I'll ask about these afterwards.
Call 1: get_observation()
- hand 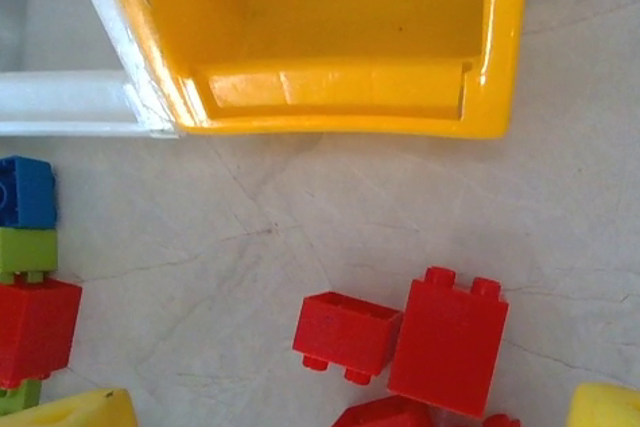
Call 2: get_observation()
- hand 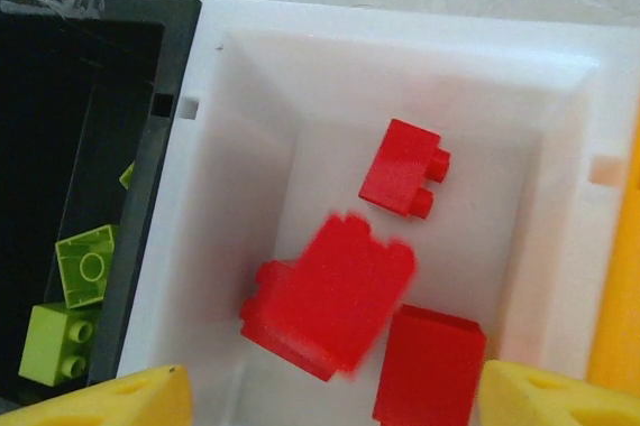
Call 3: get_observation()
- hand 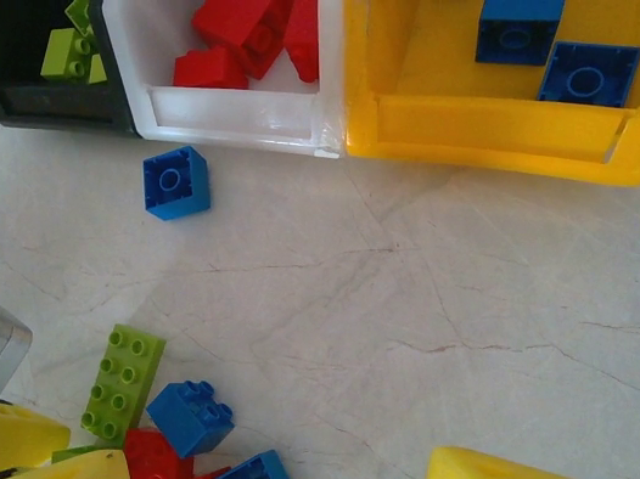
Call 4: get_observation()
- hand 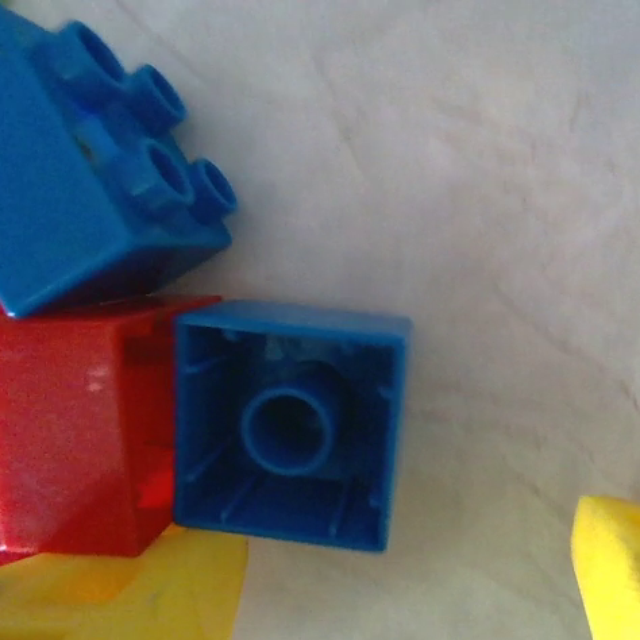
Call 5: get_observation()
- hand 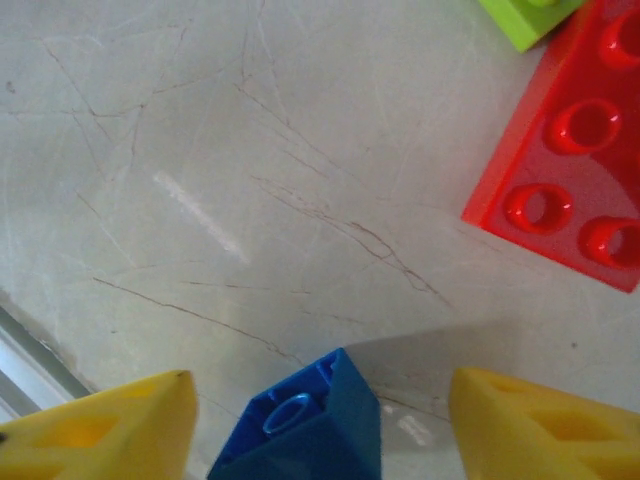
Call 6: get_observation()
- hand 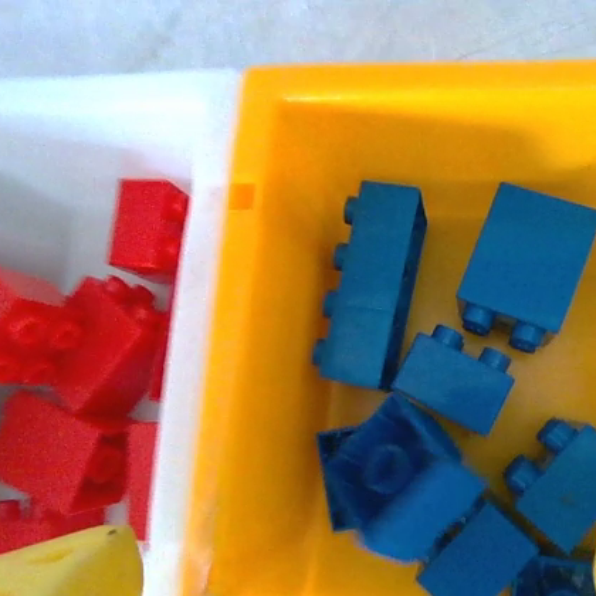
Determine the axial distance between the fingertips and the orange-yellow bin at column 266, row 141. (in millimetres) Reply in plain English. The orange-yellow bin at column 266, row 141: 76 millimetres.
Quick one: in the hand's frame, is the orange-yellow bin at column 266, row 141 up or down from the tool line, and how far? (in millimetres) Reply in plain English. It's 57 millimetres up.
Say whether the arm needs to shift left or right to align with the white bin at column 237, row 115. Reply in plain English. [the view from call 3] Pretty sure it's left.
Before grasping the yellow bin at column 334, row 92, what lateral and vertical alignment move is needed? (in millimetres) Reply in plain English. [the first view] Correction is 4 millimetres left and 31 millimetres up.
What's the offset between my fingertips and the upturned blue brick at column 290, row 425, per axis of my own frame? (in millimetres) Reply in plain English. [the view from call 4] It's 19 millimetres left, 20 millimetres up and 1 millimetre forward.
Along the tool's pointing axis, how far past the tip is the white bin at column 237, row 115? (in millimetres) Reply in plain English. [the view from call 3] Approx. 185 millimetres.
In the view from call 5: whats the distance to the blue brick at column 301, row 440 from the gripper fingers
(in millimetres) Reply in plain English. 18 millimetres in a straight line.
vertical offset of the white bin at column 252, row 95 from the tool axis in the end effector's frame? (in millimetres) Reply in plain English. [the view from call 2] A correction of 44 millimetres up.
